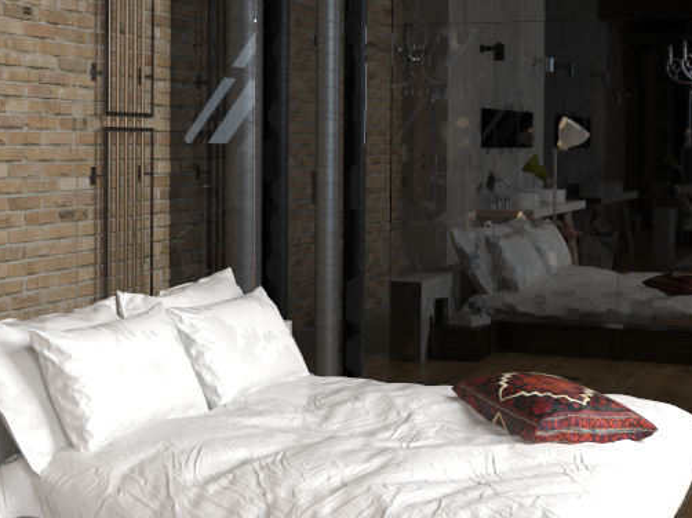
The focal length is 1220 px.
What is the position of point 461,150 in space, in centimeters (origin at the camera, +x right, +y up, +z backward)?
(62, 58, -649)

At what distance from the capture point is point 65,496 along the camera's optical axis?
3715 millimetres

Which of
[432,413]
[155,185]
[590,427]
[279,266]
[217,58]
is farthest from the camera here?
[279,266]

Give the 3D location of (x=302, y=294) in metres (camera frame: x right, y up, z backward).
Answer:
(-0.24, -0.19, -6.95)

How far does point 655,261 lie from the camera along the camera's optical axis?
20.1 ft

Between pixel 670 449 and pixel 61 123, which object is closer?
pixel 670 449

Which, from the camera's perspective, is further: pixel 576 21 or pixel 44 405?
pixel 576 21

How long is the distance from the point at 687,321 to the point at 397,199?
5.47 feet

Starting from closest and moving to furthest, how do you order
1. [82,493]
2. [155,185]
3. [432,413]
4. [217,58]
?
1. [82,493]
2. [432,413]
3. [155,185]
4. [217,58]

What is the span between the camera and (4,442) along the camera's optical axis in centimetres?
411

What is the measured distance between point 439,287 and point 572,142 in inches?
42.1

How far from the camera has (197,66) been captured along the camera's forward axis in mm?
5463

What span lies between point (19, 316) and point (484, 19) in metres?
3.06

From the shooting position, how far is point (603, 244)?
6.22m

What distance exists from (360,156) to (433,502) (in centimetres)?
357

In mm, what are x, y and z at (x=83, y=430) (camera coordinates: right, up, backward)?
(-803, -522, -3843)

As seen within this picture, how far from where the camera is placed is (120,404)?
3.95 metres

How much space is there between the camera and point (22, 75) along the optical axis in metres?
4.39

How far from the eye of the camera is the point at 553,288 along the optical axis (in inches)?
250

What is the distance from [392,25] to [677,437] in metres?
3.15

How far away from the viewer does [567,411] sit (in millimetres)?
3972

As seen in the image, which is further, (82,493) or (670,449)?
(670,449)

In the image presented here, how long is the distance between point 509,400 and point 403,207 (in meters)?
2.59
